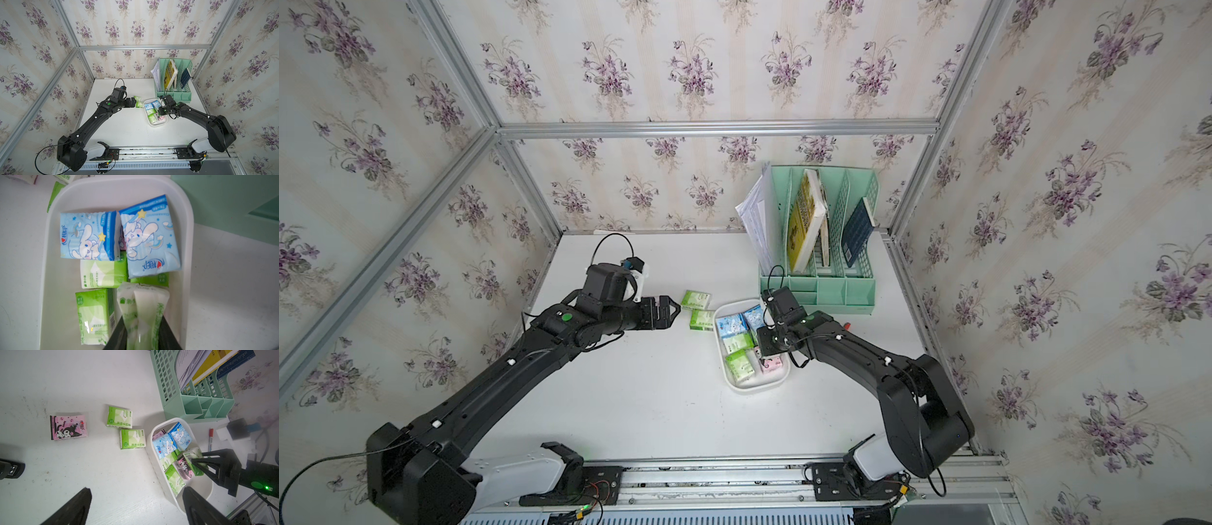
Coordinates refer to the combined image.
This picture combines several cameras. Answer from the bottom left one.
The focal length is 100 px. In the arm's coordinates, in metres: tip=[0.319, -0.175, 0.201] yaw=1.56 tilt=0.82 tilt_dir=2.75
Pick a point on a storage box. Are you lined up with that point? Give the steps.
Storage box: pixel (199, 489)
Going straight down, the gripper lands at: (111, 475)
Offset right in the image ≈ 0.289 m
Offset up in the image ≈ -0.050 m
Image right, in the arm's axes = (cos(yaw), sin(yaw)) = (cos(1.56), sin(1.56)) = (0.011, 1.000)
Image up, in the arm's axes = (-sin(yaw), cos(yaw)) = (-1.000, 0.011)
Move = offset right × image right + offset up × image up = 0.289 × (0.011, 1.000) + (-0.050) × (-1.000, 0.011) = (0.053, 0.288) m
Target = tip + move = (0.319, -0.175) + (0.053, 0.288) = (0.372, 0.113) m
Distance to move = √(0.053² + 0.288²) = 0.293 m
Lined up (within 0.02 m)? 0.293 ≥ 0.02, so no
